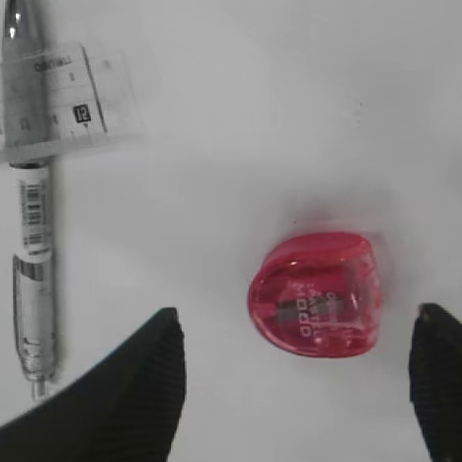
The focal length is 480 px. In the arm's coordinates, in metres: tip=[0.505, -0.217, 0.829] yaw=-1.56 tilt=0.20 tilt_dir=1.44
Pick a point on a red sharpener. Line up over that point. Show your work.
Red sharpener: at (317, 292)
Going straight down, the gripper lands at: (309, 272)
Error right in the picture ≈ 0.002 m
Error up in the picture ≈ -0.007 m
Picture right, in the arm's axes = (cos(yaw), sin(yaw)) = (cos(-1.56), sin(-1.56)) = (0.011, -1.000)
Picture up, in the arm's axes = (-sin(yaw), cos(yaw)) = (1.000, 0.011)
Move = error right * picture right + error up * picture up = 0.002 * (0.011, -1.000) + (-0.007) * (1.000, 0.011) = (-0.007, -0.002) m
Target = tip + move = (0.505, -0.217) + (-0.007, -0.002) = (0.498, -0.219) m
Length of the move = sqrt((-0.007)^2 + (-0.002)^2) = 0.007 m
Already lined up (within 0.02 m)? 0.007 < 0.02, so yes
